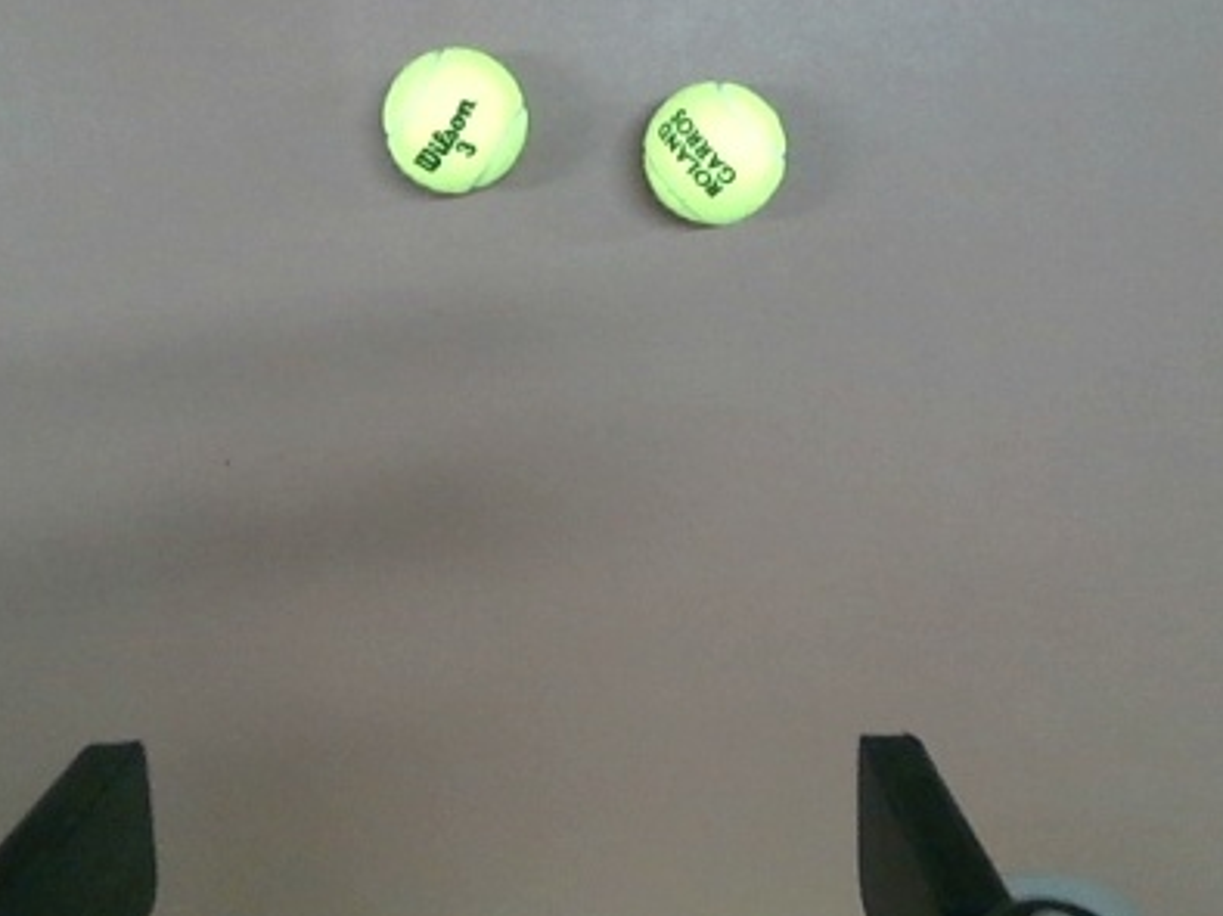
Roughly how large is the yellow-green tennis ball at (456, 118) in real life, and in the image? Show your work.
Actual span ≈ 6.8 cm
Edge pixels: (404, 171), (507, 68)
Span in pixels = √((507 − 404)² + (171 − 68)²) = 146 px
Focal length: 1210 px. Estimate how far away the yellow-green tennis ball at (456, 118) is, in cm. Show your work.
Distance from the camera = focal length × actual span ÷ span in pixels = 1210 × 6.8 ÷ 146 = 56.4 cm
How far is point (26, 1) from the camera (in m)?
0.60
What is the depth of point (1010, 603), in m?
0.66
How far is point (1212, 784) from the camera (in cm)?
67.5
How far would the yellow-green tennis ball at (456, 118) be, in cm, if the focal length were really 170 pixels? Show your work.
Distance from the camera = focal length × actual span ÷ span in pixels = 170 × 6.8 ÷ 146 = 7.9 cm
